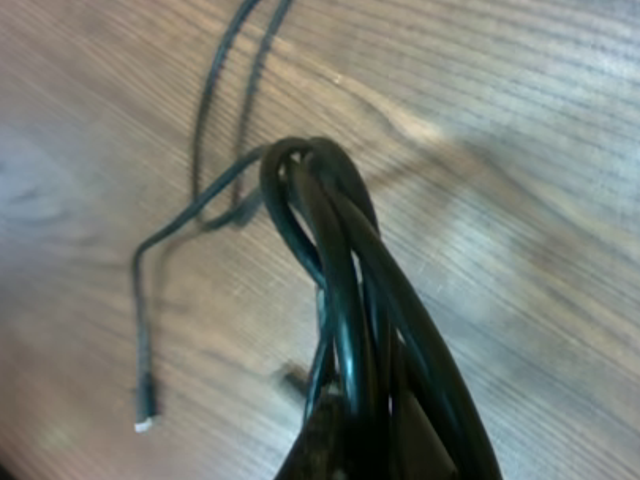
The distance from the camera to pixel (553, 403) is 23 cm.
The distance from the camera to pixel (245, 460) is 32 cm.
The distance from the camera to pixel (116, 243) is 34 cm.
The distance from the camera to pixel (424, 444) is 7 cm.
